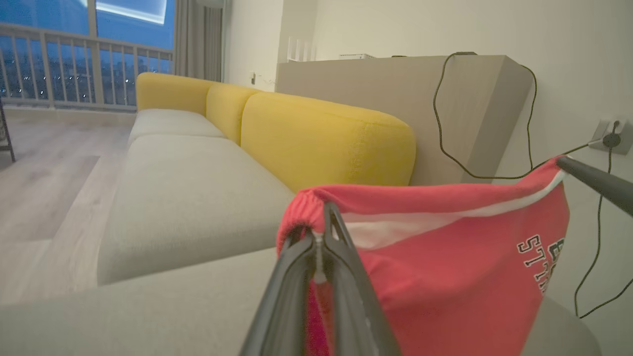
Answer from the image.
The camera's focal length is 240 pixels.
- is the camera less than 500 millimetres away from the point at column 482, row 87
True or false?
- false
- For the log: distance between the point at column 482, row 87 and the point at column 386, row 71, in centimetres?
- 37.5 centimetres
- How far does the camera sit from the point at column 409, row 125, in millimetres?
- 857 millimetres
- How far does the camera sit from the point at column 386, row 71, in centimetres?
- 94.8 centimetres
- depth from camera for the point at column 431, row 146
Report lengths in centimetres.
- 78.5 centimetres
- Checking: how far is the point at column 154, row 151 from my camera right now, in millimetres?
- 1024 millimetres
